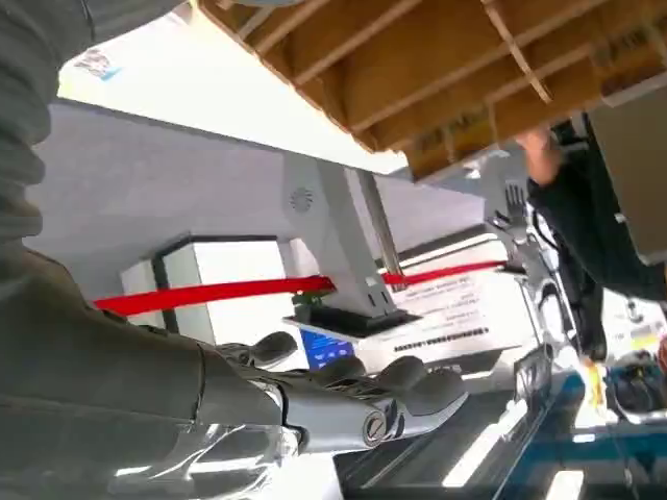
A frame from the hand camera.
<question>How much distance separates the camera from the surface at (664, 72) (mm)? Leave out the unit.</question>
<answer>200</answer>
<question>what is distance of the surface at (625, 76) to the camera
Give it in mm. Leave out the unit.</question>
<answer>208</answer>
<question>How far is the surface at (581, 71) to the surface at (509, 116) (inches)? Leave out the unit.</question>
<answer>1.7</answer>
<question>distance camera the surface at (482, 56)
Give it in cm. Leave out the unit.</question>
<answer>22.8</answer>
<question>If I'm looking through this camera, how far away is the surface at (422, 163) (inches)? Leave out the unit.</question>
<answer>10.9</answer>
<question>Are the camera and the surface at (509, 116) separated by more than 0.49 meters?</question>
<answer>No.</answer>
